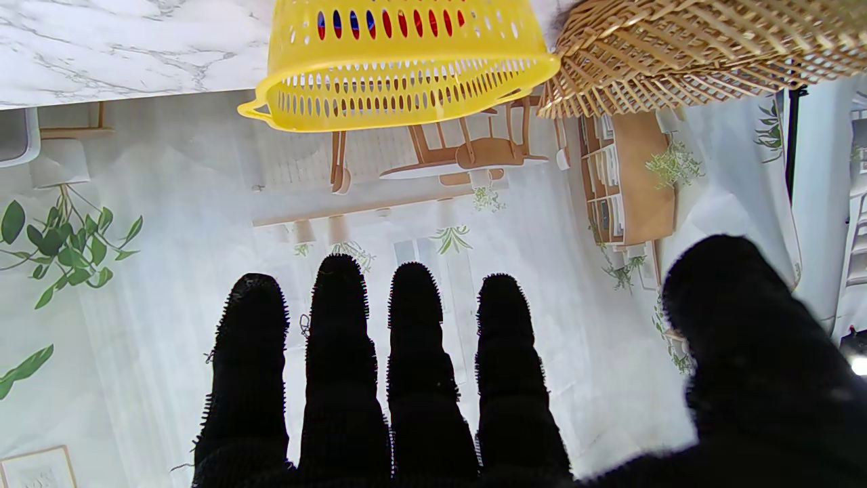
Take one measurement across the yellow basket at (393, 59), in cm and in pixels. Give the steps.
Physical size ≈ 14.6 cm
Edges: (268, 66), (559, 66)
Size in the image = 559 − 268 = 291 px
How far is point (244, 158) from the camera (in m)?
0.611
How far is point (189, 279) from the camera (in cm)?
58.1
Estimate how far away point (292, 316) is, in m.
0.631
